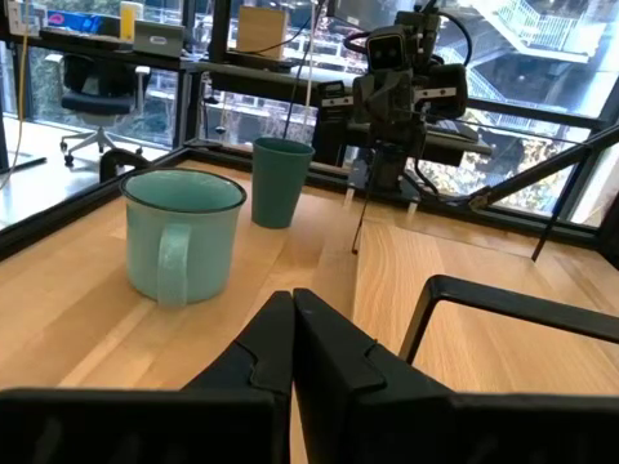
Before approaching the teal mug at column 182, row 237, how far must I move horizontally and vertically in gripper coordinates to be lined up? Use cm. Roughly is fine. 7 cm to the left, 6 cm down
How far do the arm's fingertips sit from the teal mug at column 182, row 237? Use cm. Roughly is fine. 23 cm
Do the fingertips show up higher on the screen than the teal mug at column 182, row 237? no
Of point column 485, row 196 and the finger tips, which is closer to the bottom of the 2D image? the finger tips
